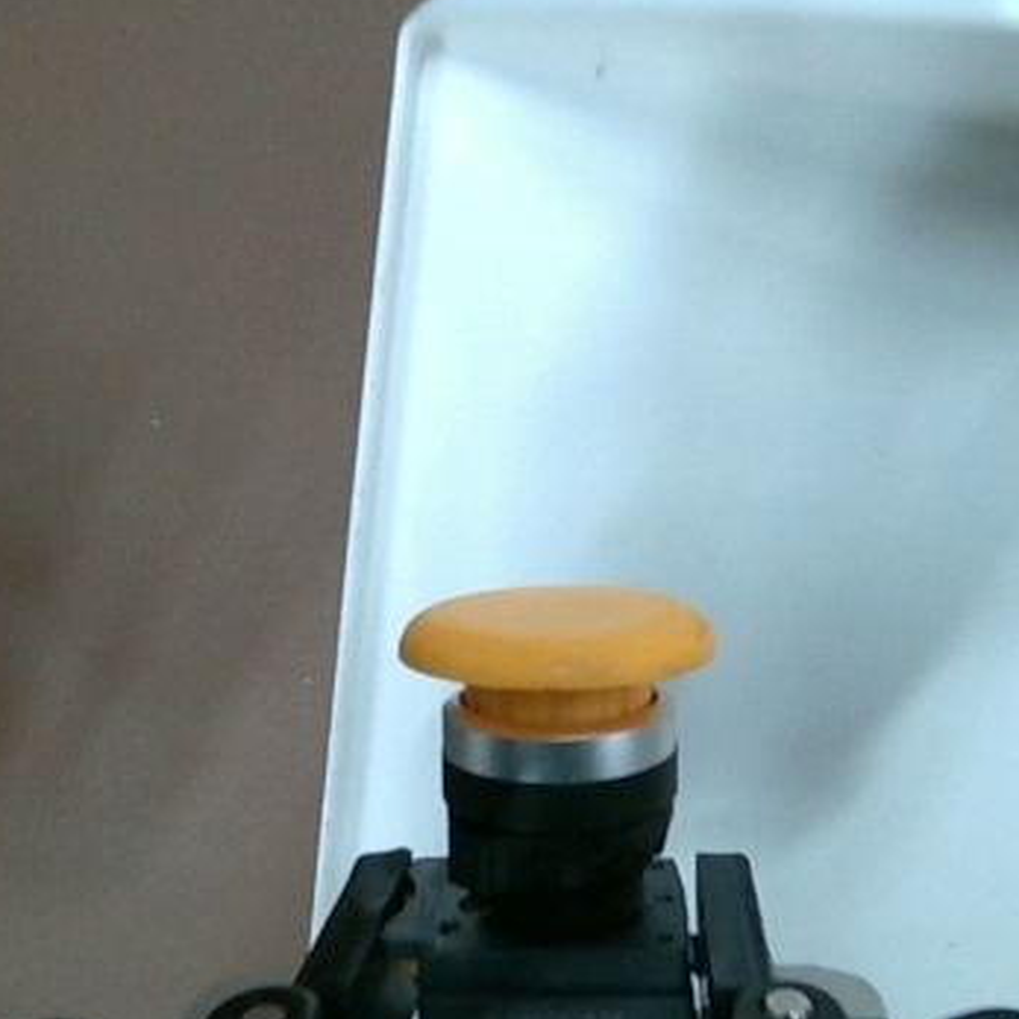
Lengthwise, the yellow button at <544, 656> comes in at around 3.7 cm.
